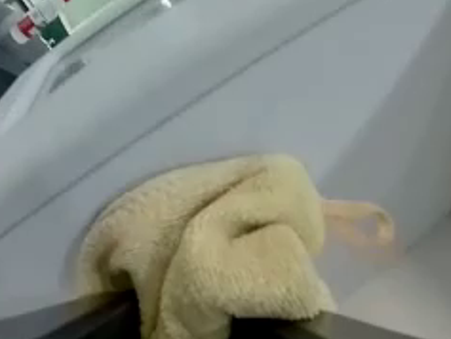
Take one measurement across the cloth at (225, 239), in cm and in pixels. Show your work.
True span ≈ 5.1 cm
Opposite edges: (184, 168), (270, 317)
Span in the image = √((270 − 184)² + (317 − 168)²) = 172 px
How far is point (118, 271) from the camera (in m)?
0.092
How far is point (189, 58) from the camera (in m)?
0.077
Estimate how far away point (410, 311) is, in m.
0.185
